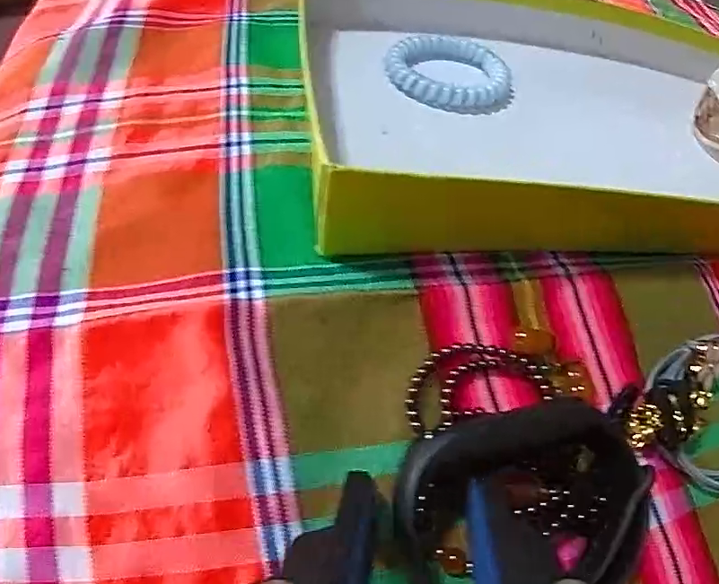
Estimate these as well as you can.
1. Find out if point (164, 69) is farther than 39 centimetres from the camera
No.
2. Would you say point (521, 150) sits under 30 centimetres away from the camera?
Yes.
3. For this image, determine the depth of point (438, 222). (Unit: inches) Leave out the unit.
6.1
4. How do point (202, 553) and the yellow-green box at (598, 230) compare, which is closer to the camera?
point (202, 553)
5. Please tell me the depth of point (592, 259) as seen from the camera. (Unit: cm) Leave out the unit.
17.4
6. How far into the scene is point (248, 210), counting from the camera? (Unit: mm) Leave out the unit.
170
